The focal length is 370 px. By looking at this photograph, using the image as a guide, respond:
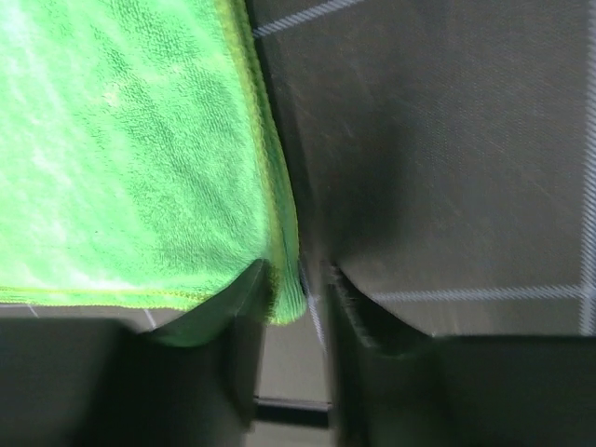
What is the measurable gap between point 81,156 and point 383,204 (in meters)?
0.139

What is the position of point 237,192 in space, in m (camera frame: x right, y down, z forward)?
(-0.026, -0.013, 0.150)

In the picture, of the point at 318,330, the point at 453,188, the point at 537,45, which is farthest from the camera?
the point at 318,330

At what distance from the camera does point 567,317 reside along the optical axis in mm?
132

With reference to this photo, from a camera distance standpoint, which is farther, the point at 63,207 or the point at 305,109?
the point at 63,207

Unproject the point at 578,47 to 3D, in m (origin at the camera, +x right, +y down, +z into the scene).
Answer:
(0.075, -0.047, 0.097)

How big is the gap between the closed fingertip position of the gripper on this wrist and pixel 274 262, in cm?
1.0

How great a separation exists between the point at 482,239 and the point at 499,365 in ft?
0.355

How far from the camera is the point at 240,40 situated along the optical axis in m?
0.121

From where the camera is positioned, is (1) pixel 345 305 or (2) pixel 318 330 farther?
(2) pixel 318 330

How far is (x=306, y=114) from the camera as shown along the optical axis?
0.425 feet

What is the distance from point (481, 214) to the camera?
125 millimetres

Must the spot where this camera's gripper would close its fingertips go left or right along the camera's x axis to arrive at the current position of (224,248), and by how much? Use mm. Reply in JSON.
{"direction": "left", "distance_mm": 30}

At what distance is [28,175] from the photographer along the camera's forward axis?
0.185 metres

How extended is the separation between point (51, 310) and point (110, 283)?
0.265ft

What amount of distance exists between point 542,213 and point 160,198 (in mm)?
150

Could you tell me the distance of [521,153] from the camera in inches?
4.43

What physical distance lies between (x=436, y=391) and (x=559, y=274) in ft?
0.381

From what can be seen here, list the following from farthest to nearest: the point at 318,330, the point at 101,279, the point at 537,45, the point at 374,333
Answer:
the point at 101,279 > the point at 318,330 > the point at 537,45 > the point at 374,333

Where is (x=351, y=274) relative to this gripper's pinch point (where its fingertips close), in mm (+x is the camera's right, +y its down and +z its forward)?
(25, 4, 5)

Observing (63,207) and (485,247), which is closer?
(485,247)

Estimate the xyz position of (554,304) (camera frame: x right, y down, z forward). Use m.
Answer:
(0.093, 0.030, 0.131)

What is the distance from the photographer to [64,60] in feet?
0.490

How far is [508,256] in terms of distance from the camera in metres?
0.129

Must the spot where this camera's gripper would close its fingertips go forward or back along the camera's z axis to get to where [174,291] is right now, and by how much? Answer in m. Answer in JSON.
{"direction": "forward", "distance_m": 0.037}

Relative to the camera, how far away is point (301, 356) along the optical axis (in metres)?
0.188

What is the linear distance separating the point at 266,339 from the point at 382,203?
0.328 ft
